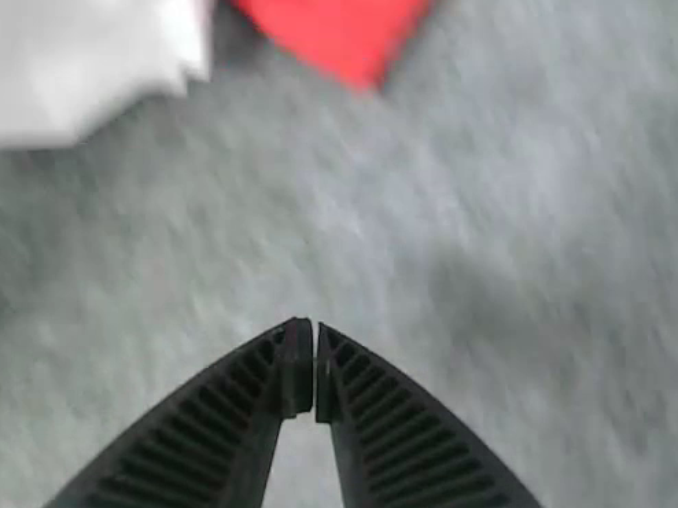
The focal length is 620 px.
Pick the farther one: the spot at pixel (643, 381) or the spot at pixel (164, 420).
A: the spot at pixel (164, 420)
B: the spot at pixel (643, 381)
B: the spot at pixel (643, 381)
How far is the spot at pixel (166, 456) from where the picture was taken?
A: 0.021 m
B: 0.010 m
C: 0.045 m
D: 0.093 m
D: 0.093 m
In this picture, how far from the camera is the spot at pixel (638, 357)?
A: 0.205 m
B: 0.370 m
A: 0.205 m
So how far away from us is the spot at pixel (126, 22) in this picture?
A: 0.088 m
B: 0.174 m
B: 0.174 m
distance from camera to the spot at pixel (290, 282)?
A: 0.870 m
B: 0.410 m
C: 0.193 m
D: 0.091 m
C: 0.193 m
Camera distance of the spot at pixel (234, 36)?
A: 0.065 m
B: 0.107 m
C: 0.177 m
C: 0.177 m
